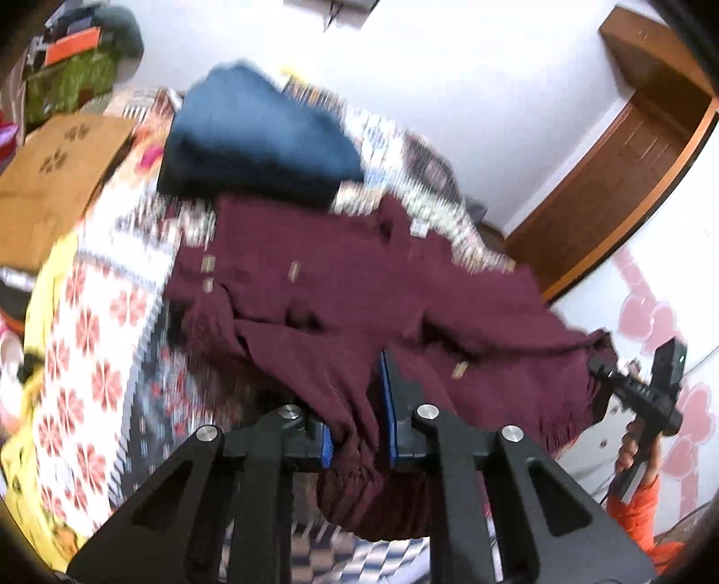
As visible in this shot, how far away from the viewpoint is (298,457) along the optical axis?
0.219 feet

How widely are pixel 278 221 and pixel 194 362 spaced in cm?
17.9

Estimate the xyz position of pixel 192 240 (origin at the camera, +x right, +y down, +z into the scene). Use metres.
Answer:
(-0.181, -0.053, 0.252)

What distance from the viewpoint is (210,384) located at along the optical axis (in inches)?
7.71

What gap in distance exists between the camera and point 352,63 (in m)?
1.04

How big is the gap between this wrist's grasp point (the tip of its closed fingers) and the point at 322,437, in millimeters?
57

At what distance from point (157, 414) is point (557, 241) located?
7.737ft

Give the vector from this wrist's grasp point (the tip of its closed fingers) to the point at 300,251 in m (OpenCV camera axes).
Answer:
(-0.063, -0.075, 0.150)

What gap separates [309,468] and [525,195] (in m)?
2.48

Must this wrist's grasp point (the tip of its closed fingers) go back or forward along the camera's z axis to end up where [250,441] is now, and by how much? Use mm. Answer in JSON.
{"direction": "back", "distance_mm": 64}

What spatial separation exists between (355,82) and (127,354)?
1511 millimetres

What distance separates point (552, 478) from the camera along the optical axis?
0.150 feet

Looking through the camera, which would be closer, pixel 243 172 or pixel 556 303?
pixel 243 172

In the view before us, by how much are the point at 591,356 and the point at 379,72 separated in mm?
1501

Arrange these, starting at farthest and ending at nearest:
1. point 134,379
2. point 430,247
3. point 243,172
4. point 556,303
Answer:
point 556,303, point 430,247, point 243,172, point 134,379

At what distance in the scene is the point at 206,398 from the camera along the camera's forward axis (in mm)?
188

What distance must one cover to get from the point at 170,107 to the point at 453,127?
151.5 cm

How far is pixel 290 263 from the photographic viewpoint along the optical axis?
0.26 meters

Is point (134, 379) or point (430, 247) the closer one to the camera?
point (134, 379)

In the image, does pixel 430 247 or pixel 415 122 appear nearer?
pixel 430 247

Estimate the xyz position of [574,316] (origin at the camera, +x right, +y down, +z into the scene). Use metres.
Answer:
(1.078, 0.137, 1.083)

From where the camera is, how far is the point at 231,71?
288 mm

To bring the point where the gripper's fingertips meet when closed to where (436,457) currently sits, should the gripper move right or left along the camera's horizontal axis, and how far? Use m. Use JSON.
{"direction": "right", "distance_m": 0.021}

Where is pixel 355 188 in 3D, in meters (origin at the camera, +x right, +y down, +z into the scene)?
(-0.009, -0.175, 0.450)

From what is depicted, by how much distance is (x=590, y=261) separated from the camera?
98.2cm

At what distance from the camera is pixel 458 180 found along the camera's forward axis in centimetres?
177.8

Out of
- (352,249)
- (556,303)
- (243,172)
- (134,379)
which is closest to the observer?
(134,379)
